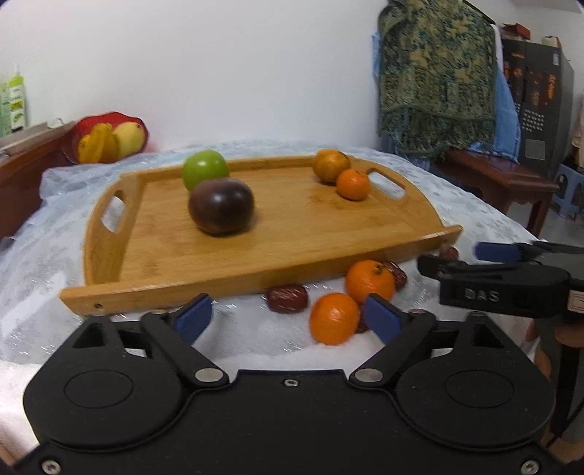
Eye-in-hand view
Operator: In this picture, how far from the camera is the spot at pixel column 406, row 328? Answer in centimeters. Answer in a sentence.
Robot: From the lens, the spot at pixel column 406, row 328 is about 8.4cm away.
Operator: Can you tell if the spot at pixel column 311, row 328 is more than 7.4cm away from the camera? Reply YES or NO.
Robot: YES
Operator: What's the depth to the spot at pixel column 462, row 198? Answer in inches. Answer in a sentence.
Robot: In this image, the depth of the spot at pixel column 462, row 198 is roughly 17.1in.
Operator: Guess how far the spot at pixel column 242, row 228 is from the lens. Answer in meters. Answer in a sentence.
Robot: From the viewpoint of this photo, the spot at pixel column 242, row 228 is 0.269m away.
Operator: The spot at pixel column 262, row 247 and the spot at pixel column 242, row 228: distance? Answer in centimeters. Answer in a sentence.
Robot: A string stretched from the spot at pixel column 262, row 247 to the spot at pixel column 242, row 228 would measure 3.6cm.
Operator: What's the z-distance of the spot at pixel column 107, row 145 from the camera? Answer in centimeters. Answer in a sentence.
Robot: Measured from the camera, the spot at pixel column 107, row 145 is 43.9cm away.
